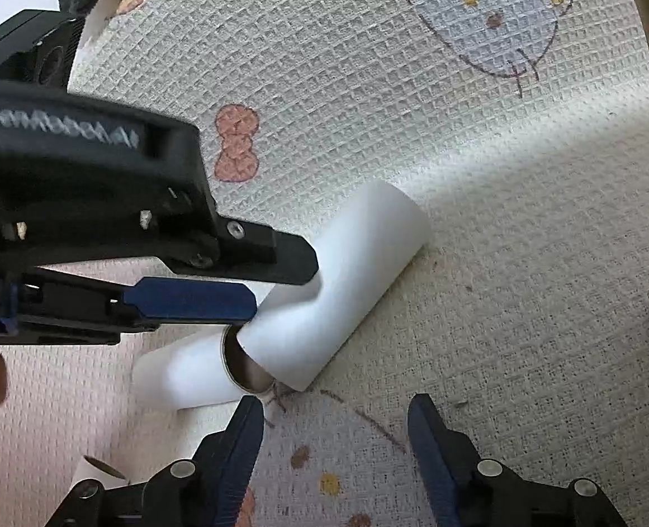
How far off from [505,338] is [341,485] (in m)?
0.089

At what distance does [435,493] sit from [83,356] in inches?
9.77

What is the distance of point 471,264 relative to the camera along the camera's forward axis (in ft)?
0.505

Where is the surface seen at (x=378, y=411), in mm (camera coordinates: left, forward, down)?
(-22, 132, 61)

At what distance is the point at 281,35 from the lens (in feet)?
0.526

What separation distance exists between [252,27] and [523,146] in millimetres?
174

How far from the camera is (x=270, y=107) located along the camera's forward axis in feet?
0.620

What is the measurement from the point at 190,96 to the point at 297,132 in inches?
2.77

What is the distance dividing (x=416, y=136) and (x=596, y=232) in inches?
4.68

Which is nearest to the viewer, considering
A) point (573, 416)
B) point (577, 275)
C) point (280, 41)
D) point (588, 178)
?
point (573, 416)

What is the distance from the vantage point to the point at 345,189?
221 mm

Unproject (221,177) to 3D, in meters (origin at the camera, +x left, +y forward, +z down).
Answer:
(0.068, 0.218, -0.059)

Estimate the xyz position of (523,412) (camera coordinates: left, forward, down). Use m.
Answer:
(-0.069, 0.096, 0.050)

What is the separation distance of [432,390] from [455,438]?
4.1cm

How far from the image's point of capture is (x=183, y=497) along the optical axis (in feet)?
0.206

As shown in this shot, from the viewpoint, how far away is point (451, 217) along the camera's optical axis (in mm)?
182

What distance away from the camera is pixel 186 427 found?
19.0 cm

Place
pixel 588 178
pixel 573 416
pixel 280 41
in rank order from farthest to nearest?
pixel 280 41
pixel 588 178
pixel 573 416

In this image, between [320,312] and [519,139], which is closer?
[320,312]

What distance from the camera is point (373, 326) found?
16.4cm

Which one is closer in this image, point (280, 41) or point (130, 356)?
point (280, 41)

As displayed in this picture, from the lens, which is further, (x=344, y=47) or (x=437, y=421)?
(x=344, y=47)

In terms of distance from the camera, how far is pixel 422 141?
0.199 metres
